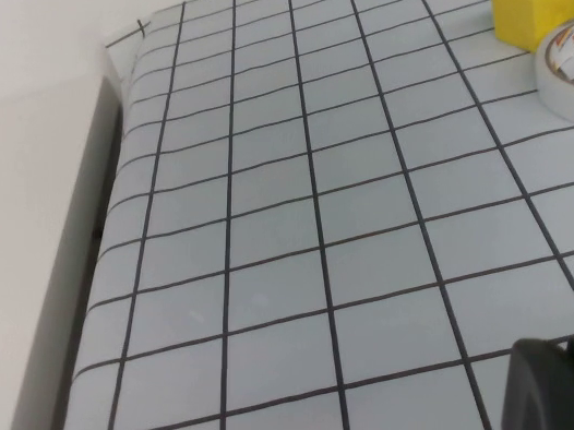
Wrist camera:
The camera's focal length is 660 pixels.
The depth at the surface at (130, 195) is 0.412 m.
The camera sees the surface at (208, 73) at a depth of 0.514 m.
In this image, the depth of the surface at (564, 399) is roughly 0.088 m.
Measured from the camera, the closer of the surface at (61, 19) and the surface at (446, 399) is the surface at (446, 399).
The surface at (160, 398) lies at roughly 0.284 m from the camera.
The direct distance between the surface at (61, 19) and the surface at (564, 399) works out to 0.661 m.
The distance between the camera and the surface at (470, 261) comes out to 0.292 m.
